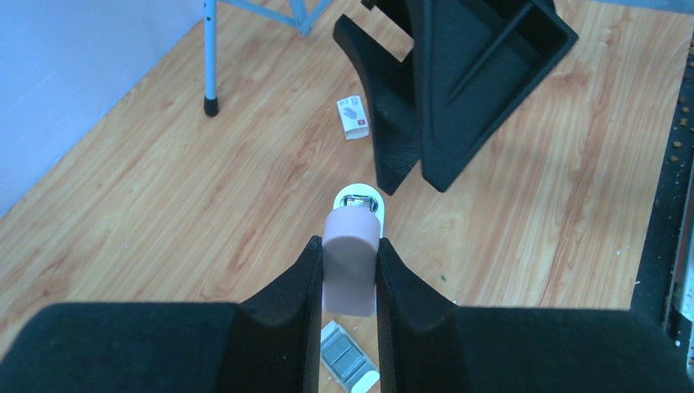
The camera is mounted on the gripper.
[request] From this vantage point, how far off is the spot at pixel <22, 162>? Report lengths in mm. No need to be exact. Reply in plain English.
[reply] The range from the camera to the spot at pixel <22, 162> is 469 millimeters.
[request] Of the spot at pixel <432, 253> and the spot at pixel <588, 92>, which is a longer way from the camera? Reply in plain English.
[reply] Of the spot at pixel <432, 253> and the spot at pixel <588, 92>, the one farther from the camera is the spot at pixel <588, 92>.
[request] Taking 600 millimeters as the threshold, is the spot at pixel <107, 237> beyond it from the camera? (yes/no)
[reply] No.
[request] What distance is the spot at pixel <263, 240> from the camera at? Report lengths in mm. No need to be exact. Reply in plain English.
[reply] From where the picture was taken, the spot at pixel <263, 240> is about 397 millimeters away.
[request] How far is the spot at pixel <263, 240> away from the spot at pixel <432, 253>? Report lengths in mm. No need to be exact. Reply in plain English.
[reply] Taking depth into account, the spot at pixel <263, 240> and the spot at pixel <432, 253> are 185 millimeters apart.
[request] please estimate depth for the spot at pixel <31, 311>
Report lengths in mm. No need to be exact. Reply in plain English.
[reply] Seen from the camera, the spot at pixel <31, 311> lies at a depth of 398 millimeters.
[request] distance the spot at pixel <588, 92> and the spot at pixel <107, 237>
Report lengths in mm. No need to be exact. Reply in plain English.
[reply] The 3D distance between the spot at pixel <588, 92> and the spot at pixel <107, 237> comes to 613 millimeters.
